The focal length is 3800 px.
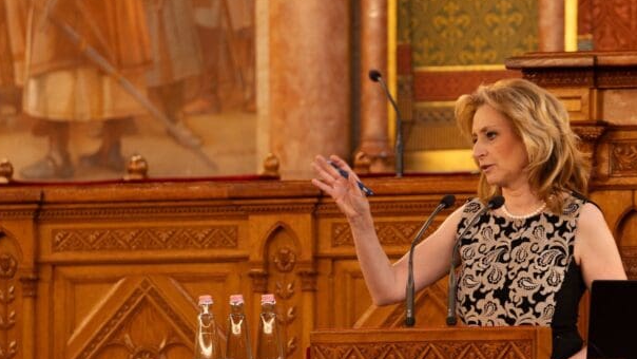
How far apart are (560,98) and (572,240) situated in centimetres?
195

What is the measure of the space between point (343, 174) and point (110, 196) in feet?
15.3

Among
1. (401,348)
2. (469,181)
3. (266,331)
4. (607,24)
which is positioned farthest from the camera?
(607,24)

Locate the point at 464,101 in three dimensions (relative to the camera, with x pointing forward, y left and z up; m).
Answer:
(10.10, -0.39, 0.21)

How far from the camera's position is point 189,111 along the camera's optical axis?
74.4ft

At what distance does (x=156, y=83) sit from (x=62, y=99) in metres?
0.59

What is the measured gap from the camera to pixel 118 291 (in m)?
14.3

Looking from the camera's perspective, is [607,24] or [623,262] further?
[607,24]

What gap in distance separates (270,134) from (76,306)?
25.4ft

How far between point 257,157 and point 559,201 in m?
12.4

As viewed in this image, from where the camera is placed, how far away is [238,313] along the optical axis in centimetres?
1089

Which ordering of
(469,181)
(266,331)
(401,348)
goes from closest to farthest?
(401,348) → (266,331) → (469,181)

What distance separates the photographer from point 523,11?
2242 cm

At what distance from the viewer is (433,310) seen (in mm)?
13849

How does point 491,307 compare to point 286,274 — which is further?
point 286,274

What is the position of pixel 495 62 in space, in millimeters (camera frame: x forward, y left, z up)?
(22425, -1044, 689)

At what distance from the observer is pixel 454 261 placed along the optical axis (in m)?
10.1

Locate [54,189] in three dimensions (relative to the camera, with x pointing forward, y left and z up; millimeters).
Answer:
(14496, 1007, -38)

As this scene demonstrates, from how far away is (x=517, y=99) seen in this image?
9.94m

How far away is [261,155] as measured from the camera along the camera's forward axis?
22276 millimetres

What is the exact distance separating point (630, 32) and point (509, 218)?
12.0m

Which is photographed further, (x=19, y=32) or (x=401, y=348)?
(x=19, y=32)

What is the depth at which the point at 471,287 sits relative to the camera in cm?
995
